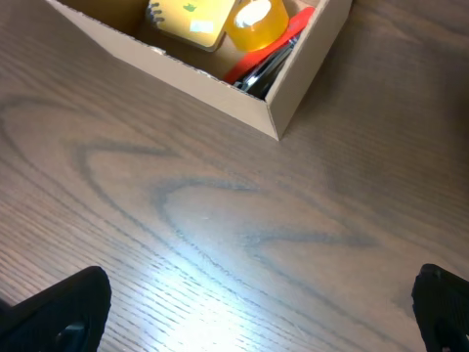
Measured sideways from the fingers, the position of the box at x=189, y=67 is 4 centimetres left.
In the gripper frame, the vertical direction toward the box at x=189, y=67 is up.
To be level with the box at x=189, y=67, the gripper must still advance 14 centimetres.
